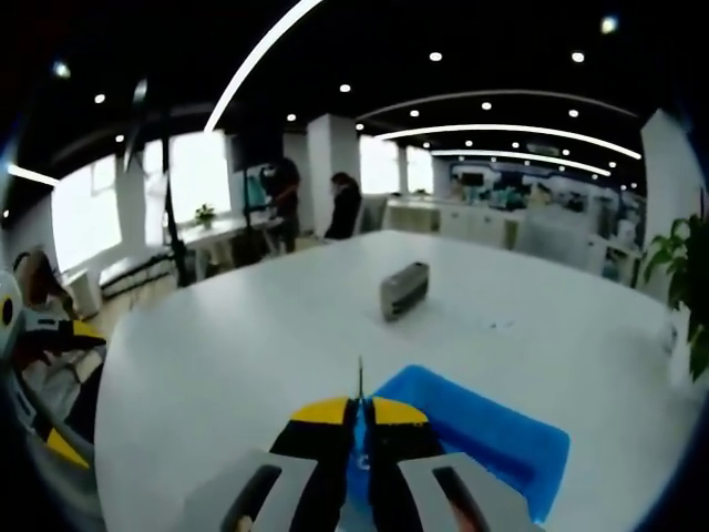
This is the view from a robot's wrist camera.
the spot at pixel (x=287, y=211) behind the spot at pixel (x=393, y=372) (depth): 2.15 m
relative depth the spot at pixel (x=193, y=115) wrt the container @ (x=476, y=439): 2.27 m
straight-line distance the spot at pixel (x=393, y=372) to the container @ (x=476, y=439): 0.13 m
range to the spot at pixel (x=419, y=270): 0.40 m
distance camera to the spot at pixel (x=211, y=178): 3.36 m
